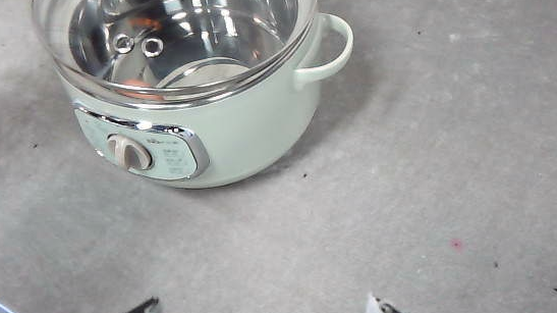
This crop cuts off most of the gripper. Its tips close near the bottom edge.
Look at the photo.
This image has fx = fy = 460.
offset from gripper axis to the pot at <244, 131> = 23 millimeters to the left, then 3 millimeters up
gripper lateral delta to the lid at <244, 29> = 28 millimeters to the left
Camera frame vertical offset sign from the tool axis for the lid at <244, 29> = Up
gripper advance needed to reach the lid at <244, 29> = 406 millimeters
